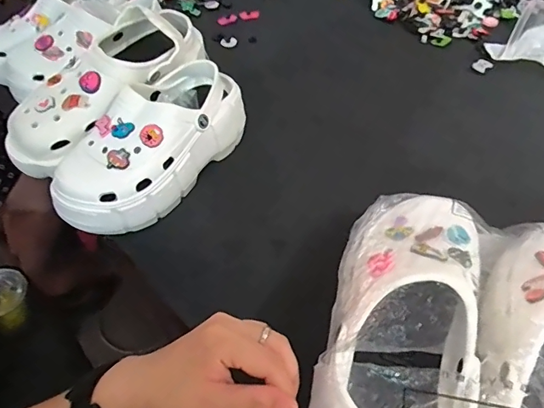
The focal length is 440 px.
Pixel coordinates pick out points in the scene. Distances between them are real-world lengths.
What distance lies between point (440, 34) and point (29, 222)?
966 mm

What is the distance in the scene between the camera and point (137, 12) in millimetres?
553

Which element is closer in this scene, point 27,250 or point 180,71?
point 180,71

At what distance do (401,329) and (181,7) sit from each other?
0.72 m

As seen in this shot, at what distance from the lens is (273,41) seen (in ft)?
2.42

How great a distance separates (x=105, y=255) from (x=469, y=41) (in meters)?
0.96

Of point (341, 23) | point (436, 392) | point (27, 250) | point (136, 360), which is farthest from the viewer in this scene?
point (27, 250)

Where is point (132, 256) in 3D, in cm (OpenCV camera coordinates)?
(-38.0, 14.2, 117.4)

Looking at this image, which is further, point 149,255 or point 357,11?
point 149,255

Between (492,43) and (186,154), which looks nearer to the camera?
(186,154)

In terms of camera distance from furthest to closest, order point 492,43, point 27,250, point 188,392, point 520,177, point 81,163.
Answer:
point 27,250
point 492,43
point 520,177
point 81,163
point 188,392

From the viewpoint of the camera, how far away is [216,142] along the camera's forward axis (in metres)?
0.52

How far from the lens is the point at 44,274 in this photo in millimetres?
1152

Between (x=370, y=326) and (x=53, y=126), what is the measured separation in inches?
15.68

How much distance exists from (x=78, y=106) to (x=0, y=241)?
2.282 ft

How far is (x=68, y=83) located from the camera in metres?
0.50

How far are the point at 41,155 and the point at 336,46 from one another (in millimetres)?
482

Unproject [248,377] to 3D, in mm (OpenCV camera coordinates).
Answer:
(-16, 119, 299)

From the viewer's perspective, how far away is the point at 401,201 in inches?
16.38

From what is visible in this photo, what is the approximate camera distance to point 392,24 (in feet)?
2.47

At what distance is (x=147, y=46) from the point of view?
58.1cm

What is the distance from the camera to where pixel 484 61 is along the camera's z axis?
663 mm

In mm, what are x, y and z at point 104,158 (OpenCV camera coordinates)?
(-175, -47, 449)
